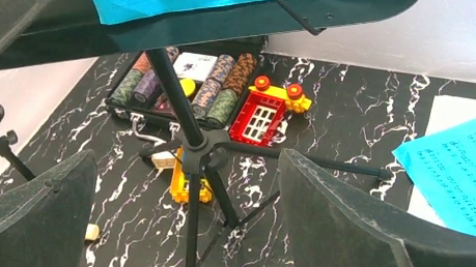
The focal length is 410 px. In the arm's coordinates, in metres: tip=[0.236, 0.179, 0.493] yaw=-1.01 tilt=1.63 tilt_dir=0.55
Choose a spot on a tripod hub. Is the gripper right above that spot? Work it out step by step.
Tripod hub: pixel (195, 139)
Going straight down, the gripper lands: below the image
Error right in the image ~ -0.062 m
Error up in the image ~ 0.201 m
Image right, in the arm's axes = (cos(yaw), sin(yaw)) = (cos(-1.01), sin(-1.01)) = (0.532, -0.847)
Image up, in the arm's axes = (-sin(yaw), cos(yaw)) = (0.847, 0.532)
Move = error right * image right + error up * image up = -0.062 * (0.532, -0.847) + 0.201 * (0.847, 0.532) = (0.137, 0.159) m
Goal = tip + move = (0.236, 0.179) + (0.137, 0.159) = (0.373, 0.338) m
Distance to move = sqrt(0.137**2 + 0.159**2) = 0.210 m
Lined up (within 0.02 m)? 0.210 >= 0.02, so no
